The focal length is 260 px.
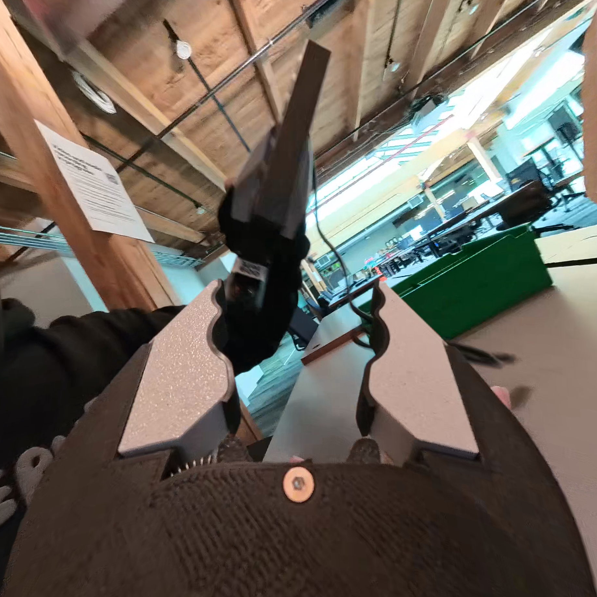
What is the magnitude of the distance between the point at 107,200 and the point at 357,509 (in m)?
1.290

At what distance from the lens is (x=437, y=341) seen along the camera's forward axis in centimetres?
8.9

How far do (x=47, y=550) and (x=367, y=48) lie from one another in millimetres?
4521

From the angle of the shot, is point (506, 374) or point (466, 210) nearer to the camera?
point (506, 374)

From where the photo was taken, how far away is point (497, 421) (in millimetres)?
65

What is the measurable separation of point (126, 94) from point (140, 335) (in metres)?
2.748

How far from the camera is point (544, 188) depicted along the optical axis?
9.607ft

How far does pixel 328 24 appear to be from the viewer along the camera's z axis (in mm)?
2973

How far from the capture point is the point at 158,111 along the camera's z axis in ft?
8.937

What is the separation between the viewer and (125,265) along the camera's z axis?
2.991ft

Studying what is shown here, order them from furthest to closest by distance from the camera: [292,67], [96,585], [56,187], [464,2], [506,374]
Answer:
1. [464,2]
2. [292,67]
3. [56,187]
4. [506,374]
5. [96,585]

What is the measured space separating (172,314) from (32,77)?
130.9 cm

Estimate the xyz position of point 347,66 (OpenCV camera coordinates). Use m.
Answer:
(0.680, -3.234, 3.727)

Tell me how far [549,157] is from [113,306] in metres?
5.943

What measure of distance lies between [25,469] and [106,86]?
286.3 cm

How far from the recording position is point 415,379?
75 mm

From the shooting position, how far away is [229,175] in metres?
4.468

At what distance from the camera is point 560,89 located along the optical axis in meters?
4.825

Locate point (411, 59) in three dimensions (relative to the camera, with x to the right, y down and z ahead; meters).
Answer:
(1.863, -3.965, 4.423)

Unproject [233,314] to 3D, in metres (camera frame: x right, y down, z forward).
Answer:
(-0.069, 0.017, 0.275)

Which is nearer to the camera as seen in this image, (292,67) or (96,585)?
(96,585)

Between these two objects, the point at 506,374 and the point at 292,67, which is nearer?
the point at 506,374

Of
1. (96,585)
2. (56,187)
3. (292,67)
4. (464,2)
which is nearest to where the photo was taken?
(96,585)
